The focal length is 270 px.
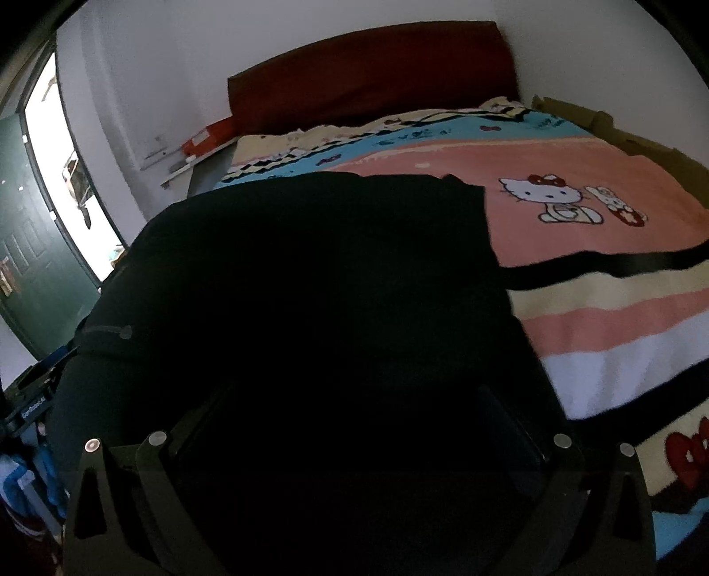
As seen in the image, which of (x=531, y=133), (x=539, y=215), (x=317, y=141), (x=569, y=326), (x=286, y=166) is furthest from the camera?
(x=317, y=141)

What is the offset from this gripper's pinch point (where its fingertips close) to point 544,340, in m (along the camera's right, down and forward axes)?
(0.145, -0.006, 0.051)

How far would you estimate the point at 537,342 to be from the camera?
18.1 centimetres

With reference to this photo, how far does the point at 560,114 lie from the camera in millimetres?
650

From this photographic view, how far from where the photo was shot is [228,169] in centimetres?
110.6

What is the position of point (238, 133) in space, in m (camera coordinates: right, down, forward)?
(-0.655, -0.905, 1.153)

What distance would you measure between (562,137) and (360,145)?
656 millimetres

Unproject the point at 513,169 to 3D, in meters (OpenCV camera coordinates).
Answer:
(0.314, -0.273, 0.449)

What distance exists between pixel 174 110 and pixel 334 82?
0.894 m

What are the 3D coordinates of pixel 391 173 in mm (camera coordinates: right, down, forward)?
(65, -274, 536)

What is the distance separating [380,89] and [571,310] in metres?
1.273

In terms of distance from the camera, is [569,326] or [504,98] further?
[504,98]

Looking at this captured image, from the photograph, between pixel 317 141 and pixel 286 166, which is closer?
pixel 286 166

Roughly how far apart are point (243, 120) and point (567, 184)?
1.449 meters

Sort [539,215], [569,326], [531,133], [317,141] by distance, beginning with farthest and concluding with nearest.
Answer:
1. [317,141]
2. [531,133]
3. [539,215]
4. [569,326]

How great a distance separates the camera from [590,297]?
0.632ft

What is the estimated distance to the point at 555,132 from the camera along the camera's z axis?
56.0 centimetres

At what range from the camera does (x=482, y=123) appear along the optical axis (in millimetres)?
736

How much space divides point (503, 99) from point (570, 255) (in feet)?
3.887

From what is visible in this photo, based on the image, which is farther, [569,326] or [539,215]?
[539,215]

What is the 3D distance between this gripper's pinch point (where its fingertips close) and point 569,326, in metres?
0.183

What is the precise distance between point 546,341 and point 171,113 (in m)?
1.740

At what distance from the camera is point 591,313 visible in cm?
18.1

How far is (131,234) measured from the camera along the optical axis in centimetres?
95.4

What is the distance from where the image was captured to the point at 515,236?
0.965ft

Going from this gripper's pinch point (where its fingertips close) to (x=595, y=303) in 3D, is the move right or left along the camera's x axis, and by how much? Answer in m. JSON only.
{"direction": "right", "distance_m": 0.218}
